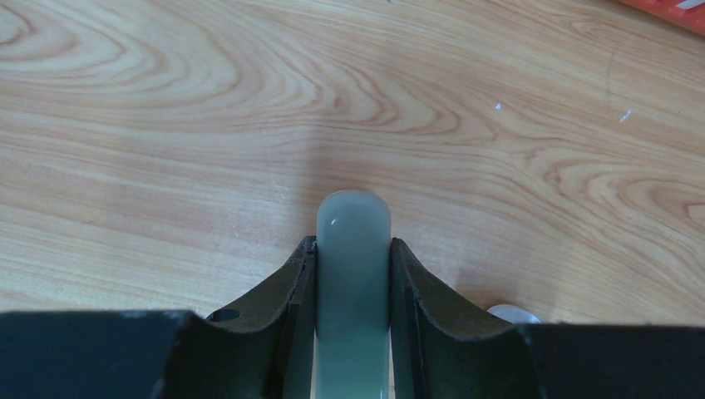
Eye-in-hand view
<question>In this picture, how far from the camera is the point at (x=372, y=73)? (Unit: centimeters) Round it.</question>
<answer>Close to 16 cm.</answer>
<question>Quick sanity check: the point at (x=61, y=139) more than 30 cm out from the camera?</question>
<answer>no</answer>
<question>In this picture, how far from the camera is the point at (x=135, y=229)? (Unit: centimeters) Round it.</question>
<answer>It's 16 cm away.</answer>
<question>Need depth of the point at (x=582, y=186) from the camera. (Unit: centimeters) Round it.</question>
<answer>Estimated at 17 cm.</answer>
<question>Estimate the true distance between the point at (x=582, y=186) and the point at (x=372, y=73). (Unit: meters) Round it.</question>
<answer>Close to 0.11 m.</answer>
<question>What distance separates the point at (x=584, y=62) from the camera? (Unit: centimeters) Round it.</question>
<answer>It's 17 cm away.</answer>
